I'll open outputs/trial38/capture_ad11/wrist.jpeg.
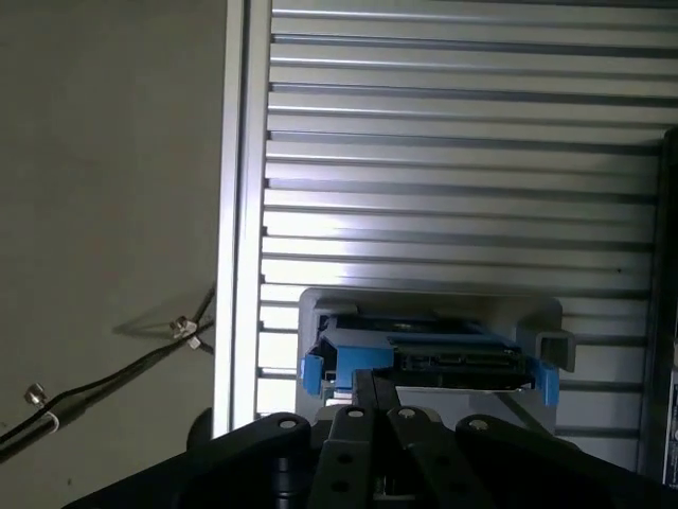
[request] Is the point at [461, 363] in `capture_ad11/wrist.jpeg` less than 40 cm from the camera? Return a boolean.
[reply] True
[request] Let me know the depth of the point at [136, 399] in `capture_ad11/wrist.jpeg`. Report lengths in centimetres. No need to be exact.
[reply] Approx. 120 cm.
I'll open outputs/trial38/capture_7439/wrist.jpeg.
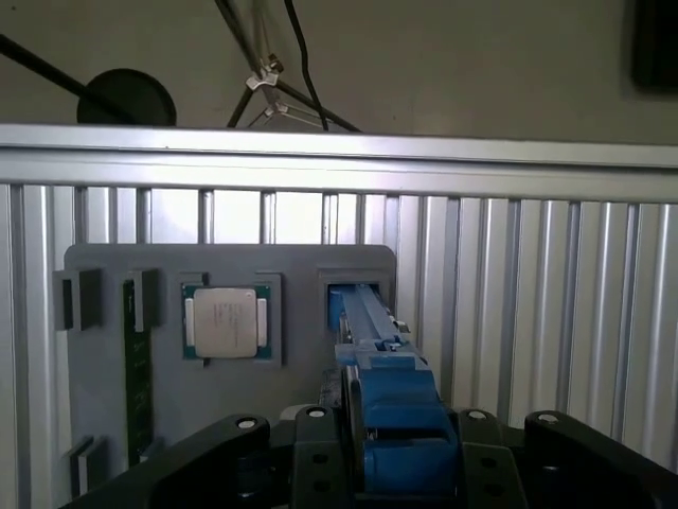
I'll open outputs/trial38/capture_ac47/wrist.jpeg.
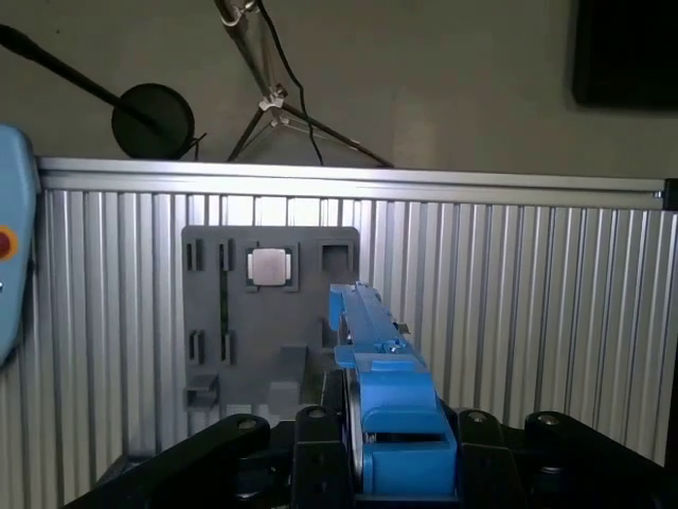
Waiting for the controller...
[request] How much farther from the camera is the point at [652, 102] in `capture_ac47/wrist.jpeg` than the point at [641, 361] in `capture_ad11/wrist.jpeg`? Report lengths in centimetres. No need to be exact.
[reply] 95 cm.
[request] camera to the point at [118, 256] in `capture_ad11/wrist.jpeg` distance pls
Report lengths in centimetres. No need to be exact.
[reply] Approx. 118 cm.
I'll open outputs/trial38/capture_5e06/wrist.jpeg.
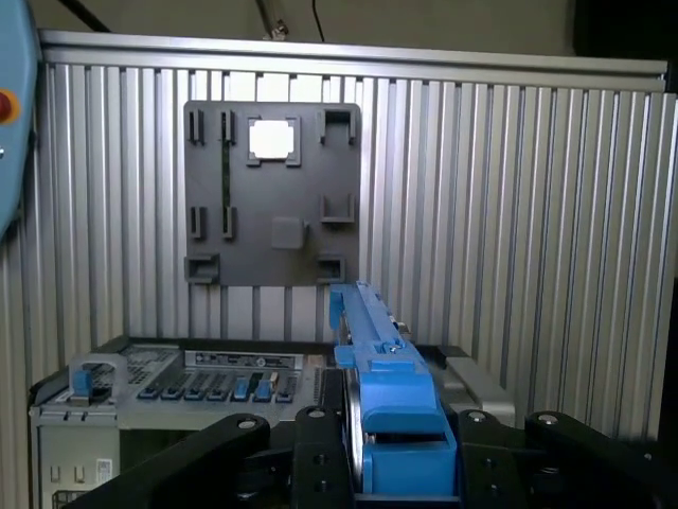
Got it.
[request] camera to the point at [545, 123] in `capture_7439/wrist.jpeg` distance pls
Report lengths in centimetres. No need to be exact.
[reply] Approx. 109 cm.
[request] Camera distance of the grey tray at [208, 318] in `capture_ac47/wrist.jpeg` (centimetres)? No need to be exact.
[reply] Approx. 50 cm.
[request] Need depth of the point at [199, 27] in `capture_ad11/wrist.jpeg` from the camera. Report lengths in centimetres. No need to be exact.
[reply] Approx. 116 cm.
